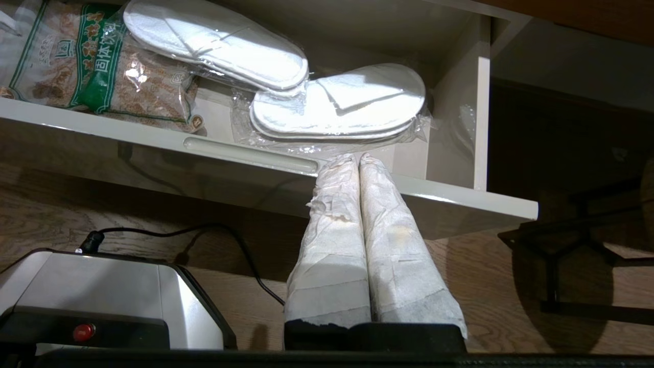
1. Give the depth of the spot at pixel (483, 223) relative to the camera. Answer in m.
0.364
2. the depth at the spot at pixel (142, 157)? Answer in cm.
32.7
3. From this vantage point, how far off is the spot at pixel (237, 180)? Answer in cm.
35.5
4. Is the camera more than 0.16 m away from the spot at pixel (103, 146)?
yes
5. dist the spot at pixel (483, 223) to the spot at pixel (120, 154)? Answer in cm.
38.2
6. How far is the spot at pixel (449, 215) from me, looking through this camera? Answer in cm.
35.7
